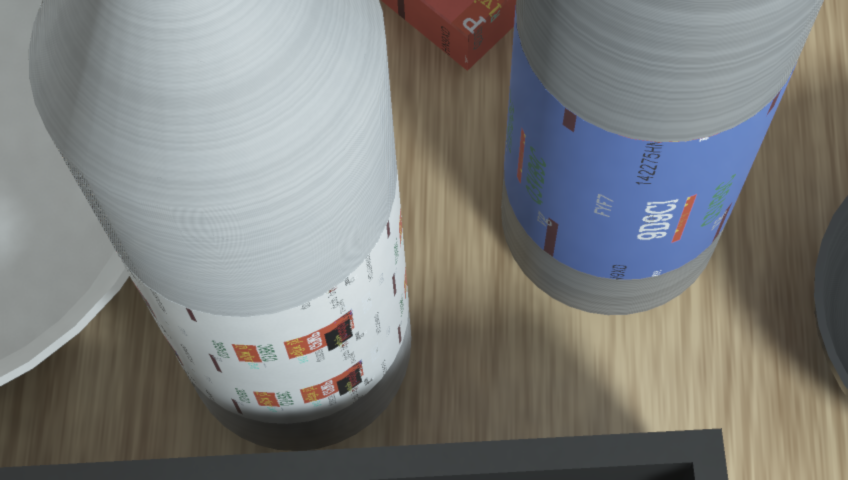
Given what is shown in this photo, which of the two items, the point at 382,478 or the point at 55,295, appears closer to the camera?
the point at 382,478

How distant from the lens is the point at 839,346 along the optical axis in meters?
0.55

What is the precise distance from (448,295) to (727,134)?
0.569 ft

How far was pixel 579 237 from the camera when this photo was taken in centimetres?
51.7

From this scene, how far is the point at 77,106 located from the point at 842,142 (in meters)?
0.37

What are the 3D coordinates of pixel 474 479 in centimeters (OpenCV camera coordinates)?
(1.7, 7.9, 48.8)

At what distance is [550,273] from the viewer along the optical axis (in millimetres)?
562

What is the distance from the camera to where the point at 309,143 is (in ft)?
1.13

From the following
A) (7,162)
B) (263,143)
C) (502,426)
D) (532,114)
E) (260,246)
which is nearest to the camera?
(263,143)

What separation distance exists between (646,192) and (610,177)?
0.045 feet

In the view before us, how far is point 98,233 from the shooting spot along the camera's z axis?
593mm

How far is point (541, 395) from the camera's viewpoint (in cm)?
56.8

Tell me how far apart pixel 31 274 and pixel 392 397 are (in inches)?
6.01

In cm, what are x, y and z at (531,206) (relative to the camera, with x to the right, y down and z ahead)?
(3.8, -1.2, 52.5)

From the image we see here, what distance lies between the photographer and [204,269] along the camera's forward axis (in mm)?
384

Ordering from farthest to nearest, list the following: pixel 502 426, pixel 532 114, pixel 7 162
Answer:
pixel 7 162, pixel 502 426, pixel 532 114

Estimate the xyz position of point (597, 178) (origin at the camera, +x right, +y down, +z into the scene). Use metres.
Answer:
(0.055, -0.020, 0.469)

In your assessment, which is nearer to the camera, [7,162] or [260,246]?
[260,246]

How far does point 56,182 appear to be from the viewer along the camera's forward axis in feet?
1.97

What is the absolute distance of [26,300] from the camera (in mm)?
582

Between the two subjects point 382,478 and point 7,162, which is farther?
point 7,162

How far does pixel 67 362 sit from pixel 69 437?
1.19 inches

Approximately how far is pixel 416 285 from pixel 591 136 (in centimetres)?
15.8
